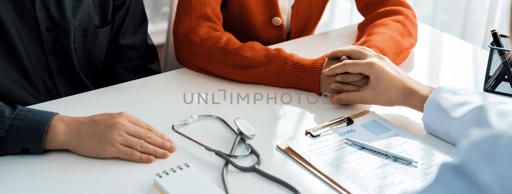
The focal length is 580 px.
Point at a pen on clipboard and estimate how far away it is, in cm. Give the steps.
Location: (383, 151)
Edge pixels: (345, 138), (417, 163)
Size in the image = √((417 − 345)² + (163 − 138)²) = 76 px
Physical size ≈ 12.7 cm
Depth = focal length × physical size / size in the image = 580 × 12.7 / 76 = 96.9 cm
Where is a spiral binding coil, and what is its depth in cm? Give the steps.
Location: (172, 170)
Edge pixels: (155, 175), (189, 165)
Size in the image = √((189 − 155)² + (175 − 165)²) = 35 px
Physical size ≈ 5.6 cm
Depth = focal length × physical size / size in the image = 580 × 5.6 / 35 = 92.8 cm
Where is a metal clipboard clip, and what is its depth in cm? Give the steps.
Location: (329, 126)
Edge pixels: (307, 133), (352, 119)
Size in the image = √((352 − 307)² + (133 − 119)²) = 47 px
Physical size ≈ 8.5 cm
Depth = focal length × physical size / size in the image = 580 × 8.5 / 47 = 104.9 cm
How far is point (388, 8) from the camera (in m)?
1.385
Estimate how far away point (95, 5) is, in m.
1.328
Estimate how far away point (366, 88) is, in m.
1.119
